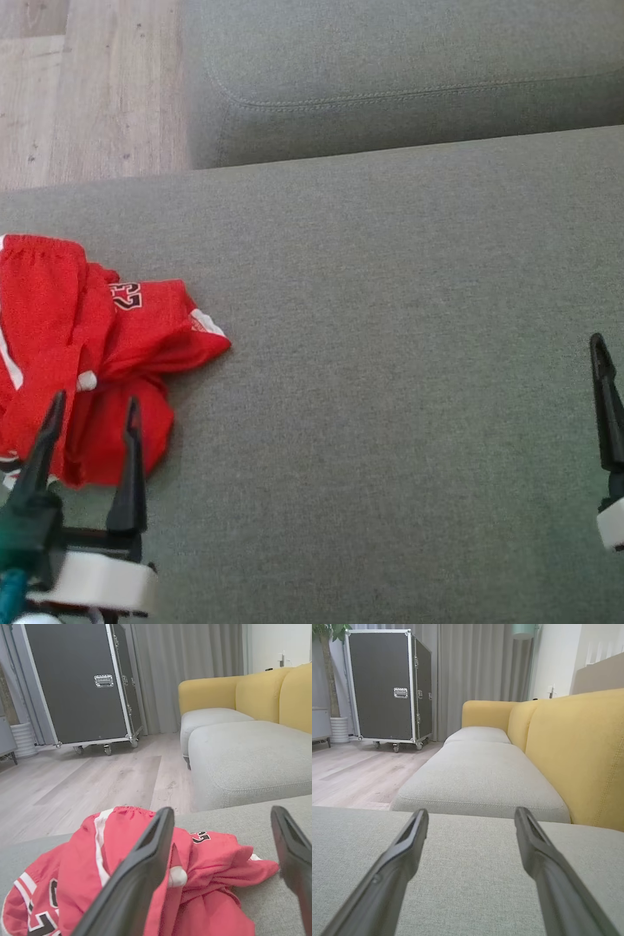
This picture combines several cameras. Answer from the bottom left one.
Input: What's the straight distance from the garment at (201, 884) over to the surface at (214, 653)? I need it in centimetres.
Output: About 362.3 cm, straight-line.
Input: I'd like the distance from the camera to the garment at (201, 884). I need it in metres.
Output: Maybe 0.195 m.
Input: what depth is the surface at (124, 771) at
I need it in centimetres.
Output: About 208.2 cm from the camera.
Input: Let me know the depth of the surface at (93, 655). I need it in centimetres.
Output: It's roughly 239.1 cm from the lens.
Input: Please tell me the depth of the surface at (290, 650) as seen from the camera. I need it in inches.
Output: It's about 72.5 in away.
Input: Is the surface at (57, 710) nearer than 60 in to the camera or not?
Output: no
